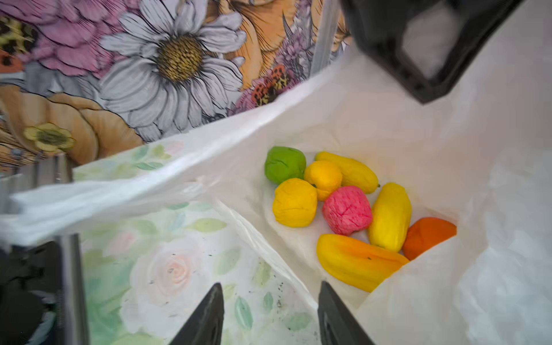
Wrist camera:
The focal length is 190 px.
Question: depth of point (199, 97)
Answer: 49.6 cm.

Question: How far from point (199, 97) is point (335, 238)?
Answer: 45.1 cm.

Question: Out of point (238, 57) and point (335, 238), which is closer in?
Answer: Point (335, 238).

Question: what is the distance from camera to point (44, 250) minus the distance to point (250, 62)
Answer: -25.5 cm.

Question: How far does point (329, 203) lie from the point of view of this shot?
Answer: 29.9 cm.

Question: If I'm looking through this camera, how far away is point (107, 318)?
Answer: 23.0 cm.

